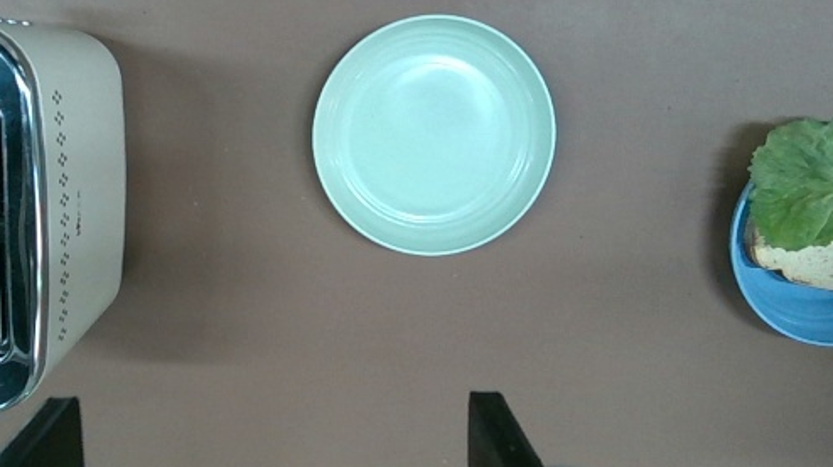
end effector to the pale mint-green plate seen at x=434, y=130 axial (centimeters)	39
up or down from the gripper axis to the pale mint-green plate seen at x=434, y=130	up
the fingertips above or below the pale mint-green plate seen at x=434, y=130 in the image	below
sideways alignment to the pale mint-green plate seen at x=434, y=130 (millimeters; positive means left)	-105
